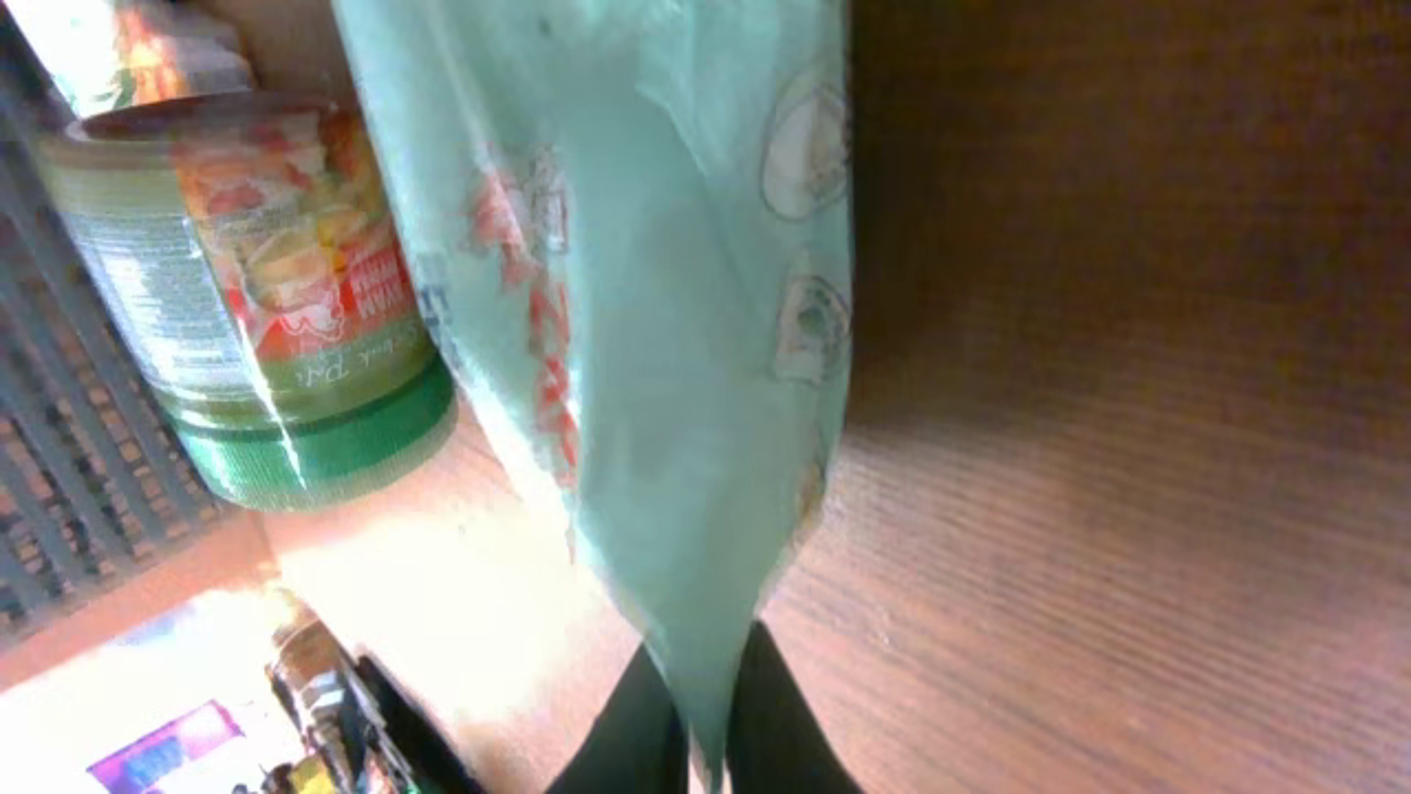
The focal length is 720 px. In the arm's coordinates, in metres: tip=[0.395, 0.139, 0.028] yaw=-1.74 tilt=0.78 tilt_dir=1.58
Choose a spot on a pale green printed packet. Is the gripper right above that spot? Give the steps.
Pale green printed packet: at (609, 133)
Where the gripper would land: (849, 529)
Offset right in the image: about -0.017 m
Offset up in the image: about 0.063 m
Image right, in the arm's axes = (cos(yaw), sin(yaw)) = (cos(-1.74), sin(-1.74)) = (-0.168, -0.986)
Image up, in the arm's axes = (-sin(yaw), cos(yaw)) = (0.986, -0.168)
Move = offset right * image right + offset up * image up = -0.017 * (-0.168, -0.986) + 0.063 * (0.986, -0.168) = (0.065, 0.006) m
Target = tip + move = (0.395, 0.139) + (0.065, 0.006) = (0.460, 0.145) m
Distance to move = sqrt(0.065^2 + 0.006^2) = 0.065 m
Lined up (within 0.02 m)? 0.065 >= 0.02, so no
